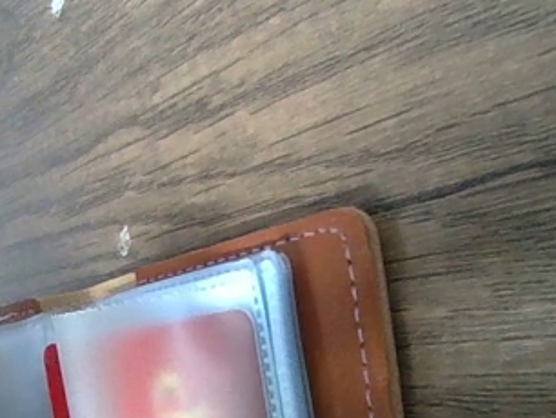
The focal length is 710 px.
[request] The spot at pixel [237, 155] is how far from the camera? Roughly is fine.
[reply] 13 cm
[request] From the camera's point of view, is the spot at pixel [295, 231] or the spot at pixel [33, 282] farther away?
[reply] the spot at pixel [33, 282]
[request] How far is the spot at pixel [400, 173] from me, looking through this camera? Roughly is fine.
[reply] 10 cm
